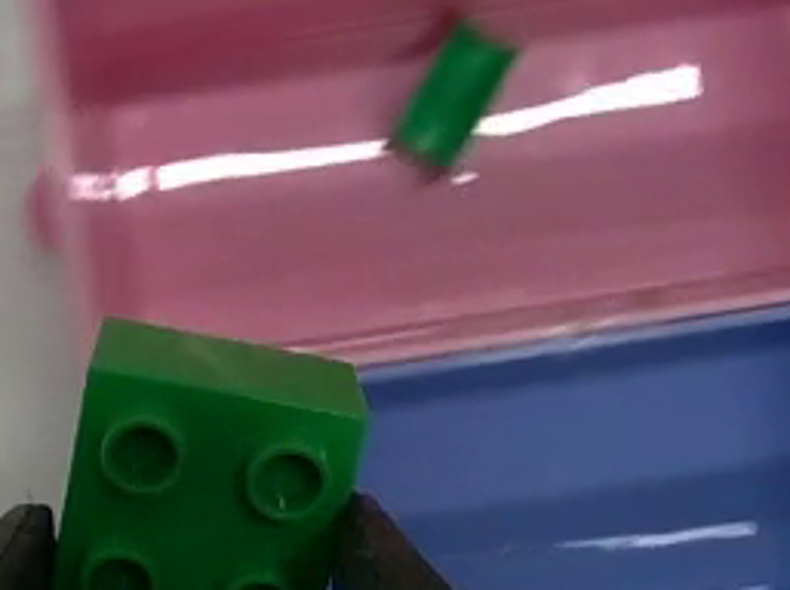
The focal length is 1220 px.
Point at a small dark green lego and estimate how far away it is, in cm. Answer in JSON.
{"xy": [216, 453], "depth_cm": 14.2}
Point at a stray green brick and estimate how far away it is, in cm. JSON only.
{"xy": [456, 93], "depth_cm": 26.6}
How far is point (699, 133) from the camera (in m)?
0.273
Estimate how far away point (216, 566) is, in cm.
14.3
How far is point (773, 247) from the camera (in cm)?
27.5
